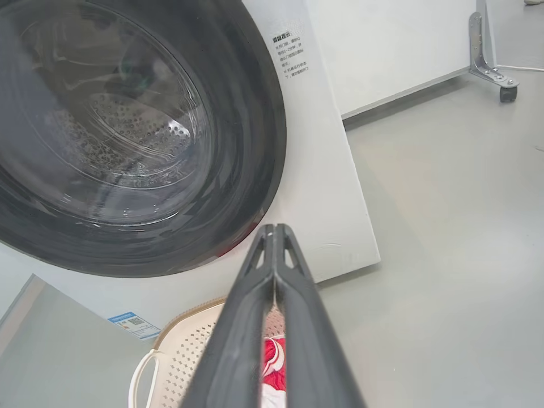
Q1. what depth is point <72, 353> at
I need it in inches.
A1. Approximately 33.3 in.

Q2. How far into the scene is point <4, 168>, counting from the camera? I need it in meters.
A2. Approximately 0.419 m.

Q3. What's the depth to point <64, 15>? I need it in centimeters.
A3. Approximately 33.0 cm.

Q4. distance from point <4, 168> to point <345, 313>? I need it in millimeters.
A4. Approximately 627 mm.

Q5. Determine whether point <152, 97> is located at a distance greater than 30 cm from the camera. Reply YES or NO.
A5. YES.

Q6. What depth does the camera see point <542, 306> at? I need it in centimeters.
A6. Approximately 41.2 cm.

